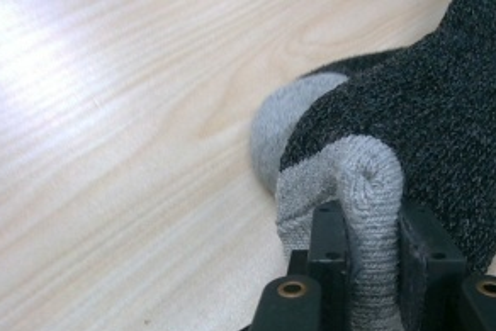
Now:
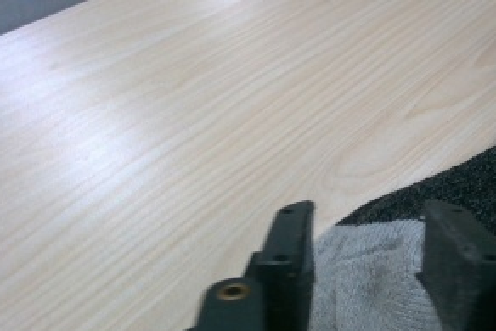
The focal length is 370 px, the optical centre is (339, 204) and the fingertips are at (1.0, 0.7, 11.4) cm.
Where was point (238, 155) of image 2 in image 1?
[196, 15]
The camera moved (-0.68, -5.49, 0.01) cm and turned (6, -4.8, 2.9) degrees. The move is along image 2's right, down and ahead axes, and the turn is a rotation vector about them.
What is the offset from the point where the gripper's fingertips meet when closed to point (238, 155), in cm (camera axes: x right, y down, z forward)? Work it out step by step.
Same point in image 1: (196, 15)
Lens distortion: small
Corrected for the turn = (196, 15) rotated by (-6, 4.8, -2.9) degrees = (228, 72)
Shift in y = 72 - 155 = -83 px
Pixels from centre = 72 - 204 = -132 px
Depth = (focal length × move down - pixels from centre × move ahead) / shift = (370 × (-5.49) - (-132) × 0.01) / (-83) = (-2031.3 - (-1.32)) / (-83) = -2029.98 / (-83) = 24.5 cm
Right of the camera = (x - centre x) × depth / focal length = (238 - 339) × 24.5 / 370 = -6.7 cm
Down from the camera = (y - centre y) × depth / focal length = (155 - 204) × 24.5 / 370 = -3.2 cm
Offset = (right, down, depth) - fingertips = (-6.7, -3.2, 24.5) - (1.0, 0.7, 11.4) = (-7.7, -3.9, 13.1) cm
Between the fingers? no
